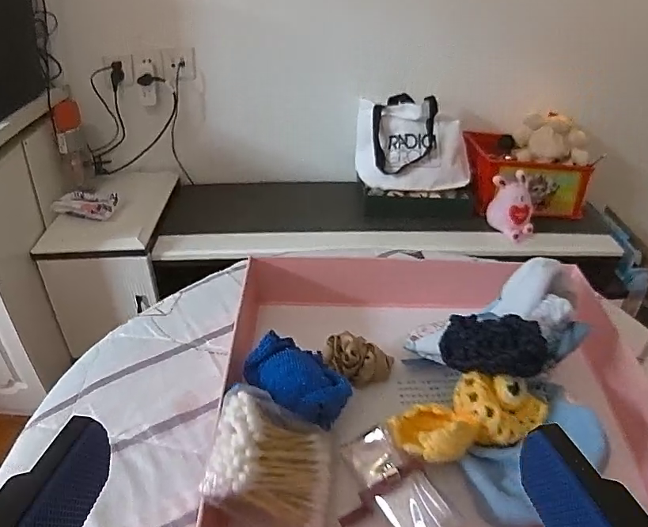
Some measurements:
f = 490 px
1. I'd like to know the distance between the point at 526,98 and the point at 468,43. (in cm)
24.0 cm
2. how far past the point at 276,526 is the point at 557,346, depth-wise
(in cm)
9.0 cm
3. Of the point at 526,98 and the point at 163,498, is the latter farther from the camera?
No
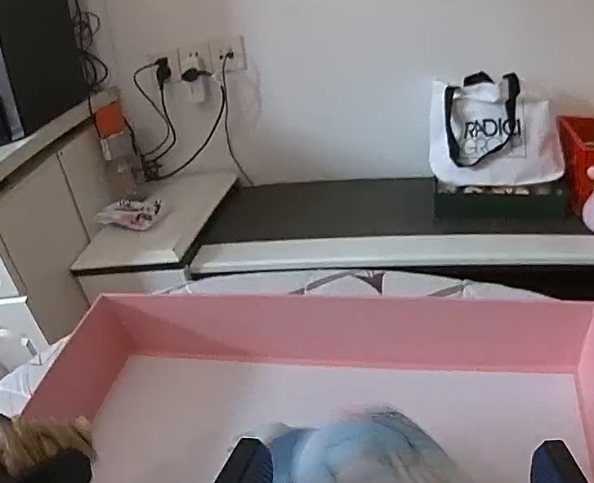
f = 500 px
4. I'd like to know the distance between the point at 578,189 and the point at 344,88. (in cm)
60.6 cm
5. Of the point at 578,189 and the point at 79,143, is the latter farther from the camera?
Yes
